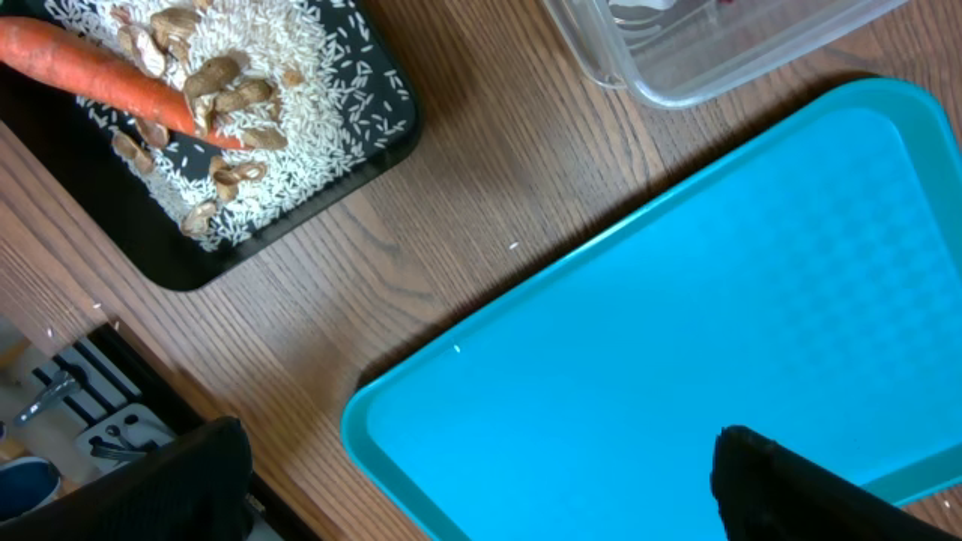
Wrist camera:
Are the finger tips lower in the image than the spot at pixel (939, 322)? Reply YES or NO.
YES.
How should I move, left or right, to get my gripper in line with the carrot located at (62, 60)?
For the carrot located at (62, 60), it's left.
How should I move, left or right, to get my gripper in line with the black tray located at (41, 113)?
For the black tray located at (41, 113), it's left.
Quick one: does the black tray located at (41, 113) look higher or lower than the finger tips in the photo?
In the photo, the black tray located at (41, 113) appears higher than the finger tips.
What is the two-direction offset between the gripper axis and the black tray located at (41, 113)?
Shift 0.249 meters to the left and 0.033 meters up.
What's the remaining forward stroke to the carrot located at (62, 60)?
Something like 0.198 meters.
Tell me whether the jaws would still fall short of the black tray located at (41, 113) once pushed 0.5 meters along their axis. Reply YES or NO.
NO.
